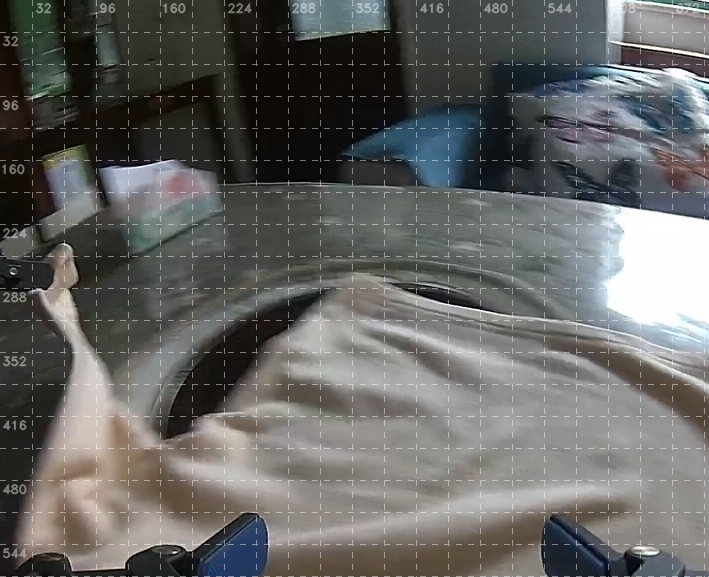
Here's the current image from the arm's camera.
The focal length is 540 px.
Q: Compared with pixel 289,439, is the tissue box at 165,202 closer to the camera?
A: No.
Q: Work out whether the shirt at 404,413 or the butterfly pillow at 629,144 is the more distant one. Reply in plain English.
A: Of the two, the shirt at 404,413 and the butterfly pillow at 629,144, the farther is the butterfly pillow.
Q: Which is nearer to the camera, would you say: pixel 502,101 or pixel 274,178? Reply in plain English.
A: Between pixel 274,178 and pixel 502,101, the nearer to the camera turns out to be pixel 502,101.
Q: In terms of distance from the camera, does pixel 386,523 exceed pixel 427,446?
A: No.
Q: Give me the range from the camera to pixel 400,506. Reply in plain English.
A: Measured from the camera, pixel 400,506 is 21.9 cm away.
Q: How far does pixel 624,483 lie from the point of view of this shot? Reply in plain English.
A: The camera depth at pixel 624,483 is 20.2 cm.
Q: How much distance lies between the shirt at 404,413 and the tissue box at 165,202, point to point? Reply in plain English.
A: The real-world distance between the shirt at 404,413 and the tissue box at 165,202 is approximately 40.8 cm.
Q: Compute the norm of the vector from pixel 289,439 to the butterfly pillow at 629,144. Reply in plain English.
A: The straight-line distance between pixel 289,439 and the butterfly pillow at 629,144 is 138.3 cm.
